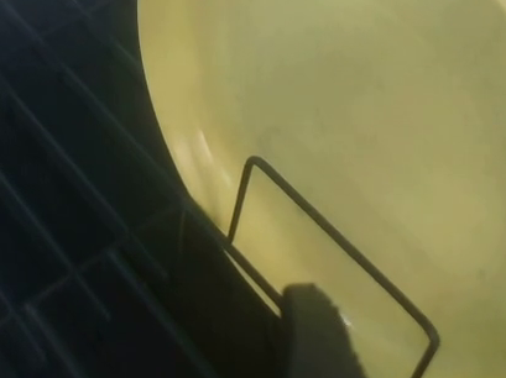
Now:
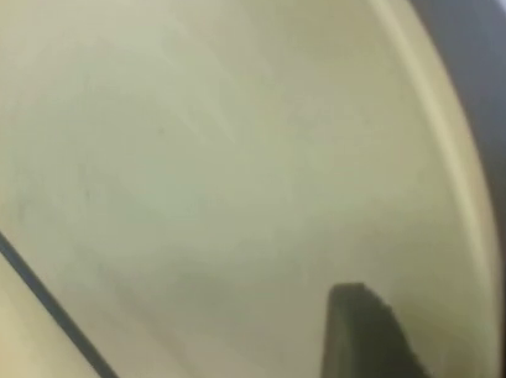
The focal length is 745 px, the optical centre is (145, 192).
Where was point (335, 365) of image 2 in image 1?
on the gripper
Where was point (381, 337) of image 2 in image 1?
on the gripper
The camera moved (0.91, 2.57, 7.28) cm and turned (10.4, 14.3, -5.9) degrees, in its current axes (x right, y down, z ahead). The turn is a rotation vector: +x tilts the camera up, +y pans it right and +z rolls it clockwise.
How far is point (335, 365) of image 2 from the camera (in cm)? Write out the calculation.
Same point in image 1: it moves with the camera, so can't triangulate
Depth by eye ≈ 11.8 cm
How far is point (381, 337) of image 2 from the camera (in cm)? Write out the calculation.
Same point in image 1: it moves with the camera, so can't triangulate
Depth by eye ≈ 9.4 cm
